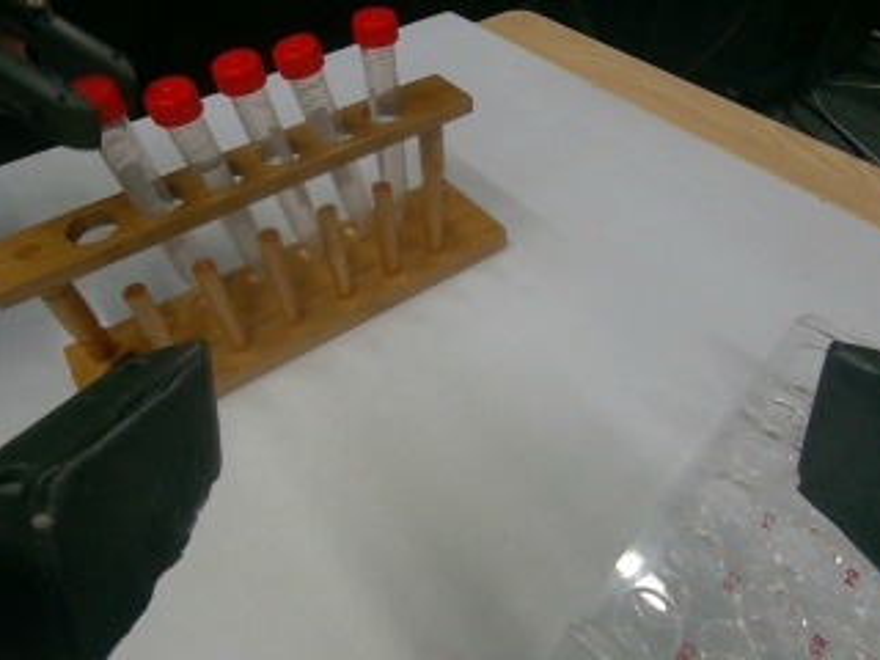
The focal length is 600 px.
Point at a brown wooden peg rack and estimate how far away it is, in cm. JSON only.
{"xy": [265, 317], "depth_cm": 31.4}
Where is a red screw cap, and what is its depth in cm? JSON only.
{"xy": [174, 105], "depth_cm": 23.5}
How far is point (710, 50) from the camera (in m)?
1.393
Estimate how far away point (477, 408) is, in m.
0.292
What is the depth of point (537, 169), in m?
0.418
